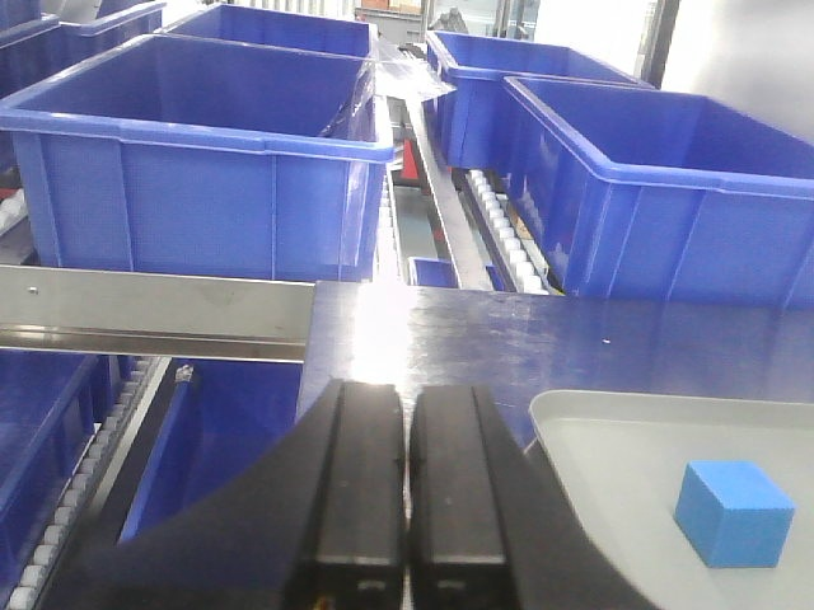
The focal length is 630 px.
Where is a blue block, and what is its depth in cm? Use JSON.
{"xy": [737, 512], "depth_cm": 29.5}
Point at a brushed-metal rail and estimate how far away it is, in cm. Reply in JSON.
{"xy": [154, 311], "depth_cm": 64.7}
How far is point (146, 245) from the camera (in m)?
0.61
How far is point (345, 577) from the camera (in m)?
0.07
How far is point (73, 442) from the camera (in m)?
1.16
